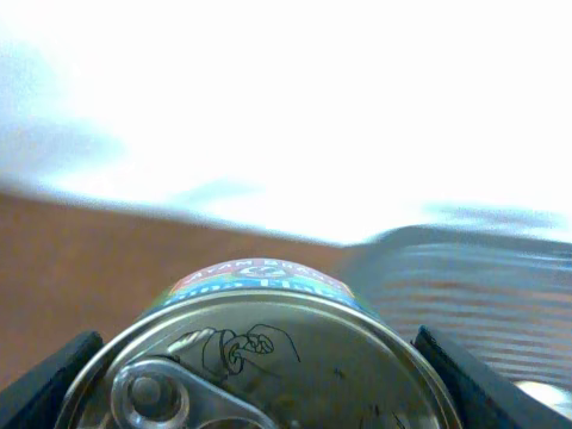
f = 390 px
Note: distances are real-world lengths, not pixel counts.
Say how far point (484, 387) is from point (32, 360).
about 52.3 cm
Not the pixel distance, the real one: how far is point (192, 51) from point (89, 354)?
about 32.3 cm
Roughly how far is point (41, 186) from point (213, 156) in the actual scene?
about 29.3 cm
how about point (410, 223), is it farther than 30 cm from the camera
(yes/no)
yes
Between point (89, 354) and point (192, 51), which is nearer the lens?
point (89, 354)
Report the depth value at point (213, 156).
about 45.1 cm
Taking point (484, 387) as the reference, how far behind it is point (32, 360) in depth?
about 37.6 cm
